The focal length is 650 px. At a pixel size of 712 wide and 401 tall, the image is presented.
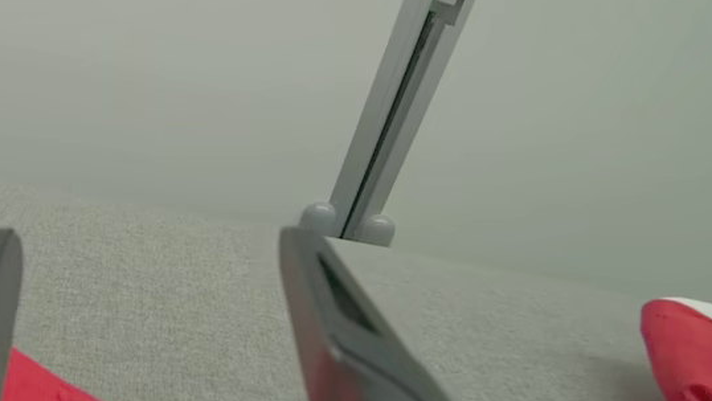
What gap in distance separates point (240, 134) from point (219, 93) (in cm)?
5.4

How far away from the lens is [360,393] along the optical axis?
3.02 inches

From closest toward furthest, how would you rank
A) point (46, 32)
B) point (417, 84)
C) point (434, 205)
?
point (46, 32)
point (417, 84)
point (434, 205)

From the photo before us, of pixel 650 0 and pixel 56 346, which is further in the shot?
pixel 650 0

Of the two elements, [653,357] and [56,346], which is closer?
[56,346]

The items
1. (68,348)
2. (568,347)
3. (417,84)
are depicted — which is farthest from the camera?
(417,84)

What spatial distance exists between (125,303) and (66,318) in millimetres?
32

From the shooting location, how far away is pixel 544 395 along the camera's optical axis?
356mm

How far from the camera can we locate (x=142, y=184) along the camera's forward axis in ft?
2.367

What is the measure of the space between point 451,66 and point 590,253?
1.027 feet

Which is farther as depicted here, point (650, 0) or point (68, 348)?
point (650, 0)

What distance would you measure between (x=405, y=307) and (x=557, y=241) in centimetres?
52.8

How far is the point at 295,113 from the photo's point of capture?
726mm

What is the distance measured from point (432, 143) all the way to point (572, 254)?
0.243 metres

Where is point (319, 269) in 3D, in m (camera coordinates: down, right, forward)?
(0.010, -0.005, 0.094)

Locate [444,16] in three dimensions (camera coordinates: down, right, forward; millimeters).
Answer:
(-189, 86, 716)

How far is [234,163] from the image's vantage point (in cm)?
73.7

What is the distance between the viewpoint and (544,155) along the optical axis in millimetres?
814

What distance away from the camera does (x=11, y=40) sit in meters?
0.610

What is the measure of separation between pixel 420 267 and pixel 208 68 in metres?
0.346

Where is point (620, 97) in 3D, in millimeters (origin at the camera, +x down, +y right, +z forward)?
(-111, 274, 798)

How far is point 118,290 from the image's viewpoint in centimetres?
30.8

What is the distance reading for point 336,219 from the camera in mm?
799
